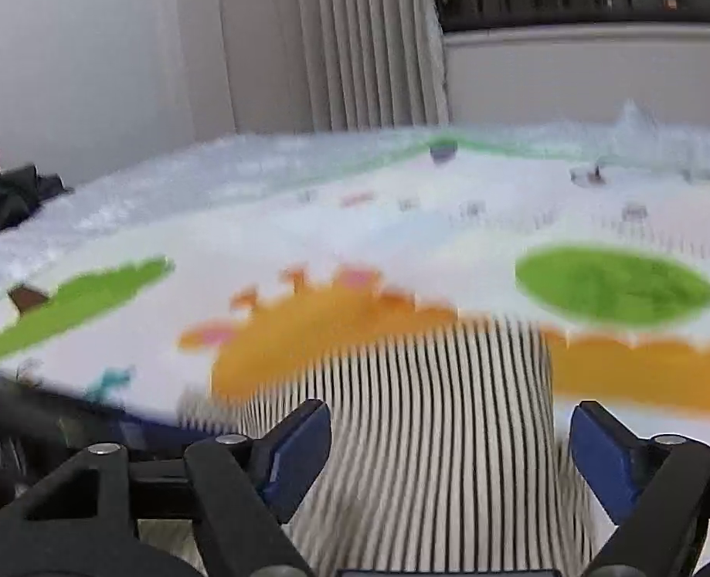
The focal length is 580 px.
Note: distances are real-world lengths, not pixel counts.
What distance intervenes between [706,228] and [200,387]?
0.469 m

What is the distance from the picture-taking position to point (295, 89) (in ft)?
8.059

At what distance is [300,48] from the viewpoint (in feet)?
7.887

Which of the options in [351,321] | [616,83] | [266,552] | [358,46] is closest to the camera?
[266,552]

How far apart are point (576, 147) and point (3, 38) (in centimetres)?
162.6

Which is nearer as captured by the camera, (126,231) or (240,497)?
(240,497)

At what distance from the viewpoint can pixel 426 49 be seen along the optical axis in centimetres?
214.7

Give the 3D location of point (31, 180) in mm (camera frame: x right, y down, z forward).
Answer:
(-799, -252, 1230)

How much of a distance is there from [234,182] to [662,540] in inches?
43.59

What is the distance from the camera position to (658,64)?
1.766 meters

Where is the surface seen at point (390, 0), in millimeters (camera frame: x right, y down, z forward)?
(110, -1160, 2125)

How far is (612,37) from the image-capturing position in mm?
1828

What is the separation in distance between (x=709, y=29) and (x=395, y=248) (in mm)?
1806

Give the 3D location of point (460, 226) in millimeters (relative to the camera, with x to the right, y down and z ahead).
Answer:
(112, -66, 608)

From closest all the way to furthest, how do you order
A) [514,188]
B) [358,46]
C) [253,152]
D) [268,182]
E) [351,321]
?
[351,321], [514,188], [268,182], [253,152], [358,46]

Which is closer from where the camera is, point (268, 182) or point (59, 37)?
point (268, 182)

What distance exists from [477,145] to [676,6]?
151.7cm

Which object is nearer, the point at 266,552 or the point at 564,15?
the point at 266,552

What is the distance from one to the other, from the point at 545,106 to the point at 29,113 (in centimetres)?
183.8

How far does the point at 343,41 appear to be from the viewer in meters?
2.289

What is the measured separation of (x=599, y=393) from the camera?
0.963 feet

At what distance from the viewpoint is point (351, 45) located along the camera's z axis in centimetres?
228.4

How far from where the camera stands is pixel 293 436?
0.373 ft
